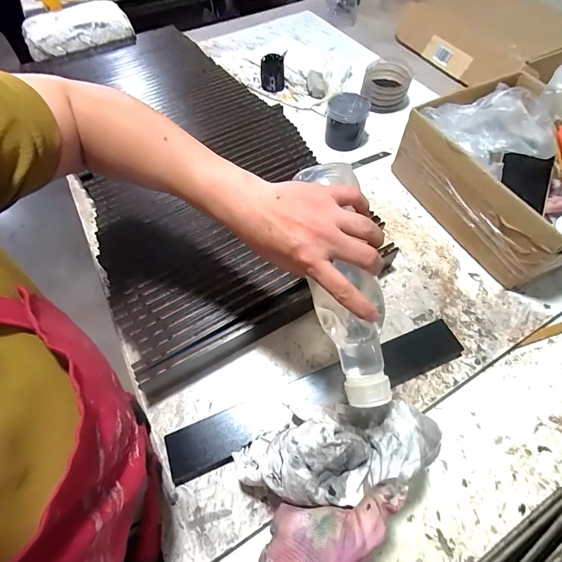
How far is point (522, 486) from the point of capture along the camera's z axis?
0.376 metres

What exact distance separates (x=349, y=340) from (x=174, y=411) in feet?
0.815

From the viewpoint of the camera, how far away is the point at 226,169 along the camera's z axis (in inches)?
11.44

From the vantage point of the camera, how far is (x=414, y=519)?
1.173ft

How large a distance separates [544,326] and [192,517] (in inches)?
21.13

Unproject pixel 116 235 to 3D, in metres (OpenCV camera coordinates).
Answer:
(-0.259, -0.071, 0.498)

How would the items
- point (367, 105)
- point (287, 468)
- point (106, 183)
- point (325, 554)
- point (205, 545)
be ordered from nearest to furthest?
point (325, 554) → point (287, 468) → point (205, 545) → point (106, 183) → point (367, 105)

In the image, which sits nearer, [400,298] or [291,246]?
[291,246]

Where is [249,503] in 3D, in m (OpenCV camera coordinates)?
(-0.035, 0.247, 0.351)

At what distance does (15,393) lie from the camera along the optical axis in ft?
0.603

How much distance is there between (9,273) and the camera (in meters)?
0.216

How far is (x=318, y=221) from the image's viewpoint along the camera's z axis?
26.0 cm

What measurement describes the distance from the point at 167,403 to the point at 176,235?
24.8 centimetres

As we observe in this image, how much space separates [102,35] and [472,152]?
3.202 feet

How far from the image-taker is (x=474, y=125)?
1.621ft

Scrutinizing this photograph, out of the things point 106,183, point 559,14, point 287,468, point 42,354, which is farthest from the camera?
point 559,14

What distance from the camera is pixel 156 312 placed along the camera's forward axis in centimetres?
42.1

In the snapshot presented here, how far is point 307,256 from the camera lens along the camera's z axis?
0.852 ft

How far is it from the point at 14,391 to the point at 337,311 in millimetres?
246

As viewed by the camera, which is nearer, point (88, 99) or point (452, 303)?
point (88, 99)

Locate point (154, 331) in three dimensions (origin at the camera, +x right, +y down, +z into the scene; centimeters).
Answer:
(-16.3, 6.5, 40.7)

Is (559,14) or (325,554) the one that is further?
(559,14)

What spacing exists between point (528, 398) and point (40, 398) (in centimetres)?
54.3
